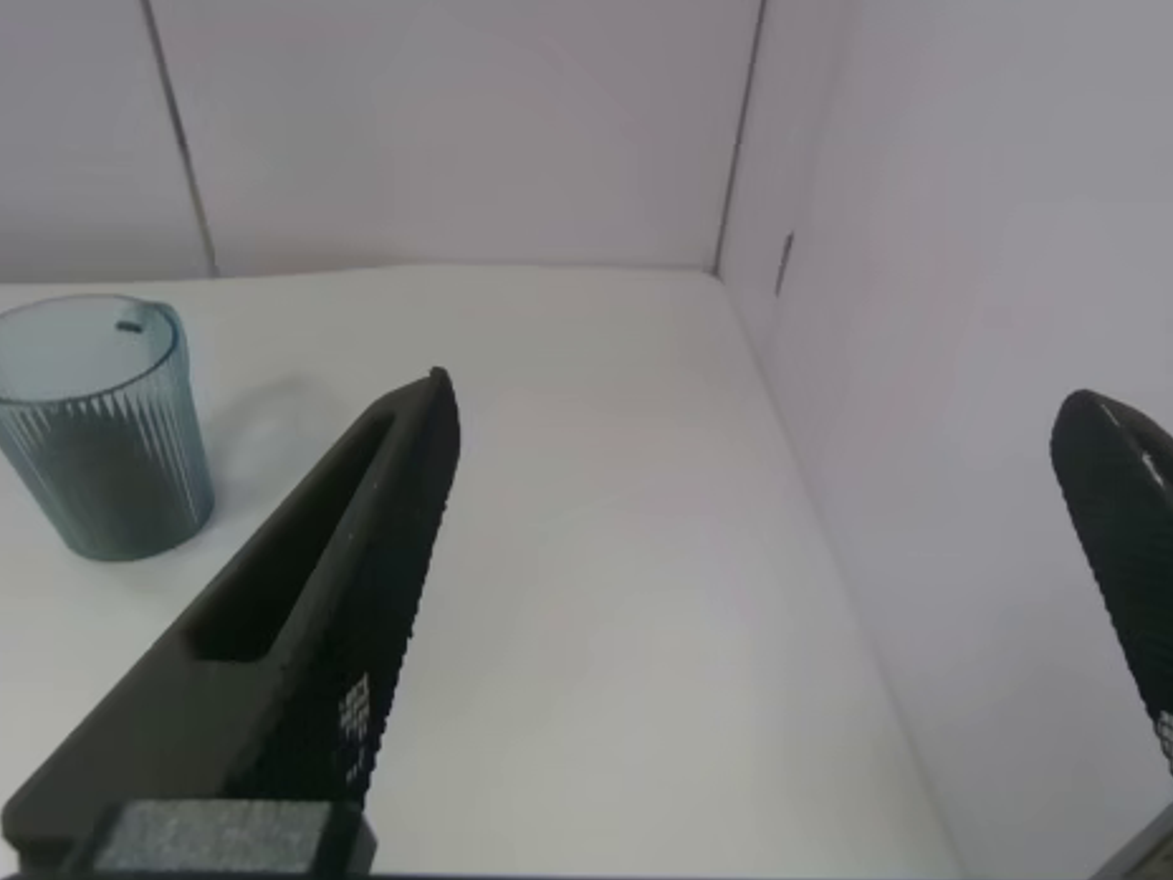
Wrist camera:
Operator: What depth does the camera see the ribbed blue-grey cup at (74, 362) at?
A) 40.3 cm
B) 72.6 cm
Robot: A
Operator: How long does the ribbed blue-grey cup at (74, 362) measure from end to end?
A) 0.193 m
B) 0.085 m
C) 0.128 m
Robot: C
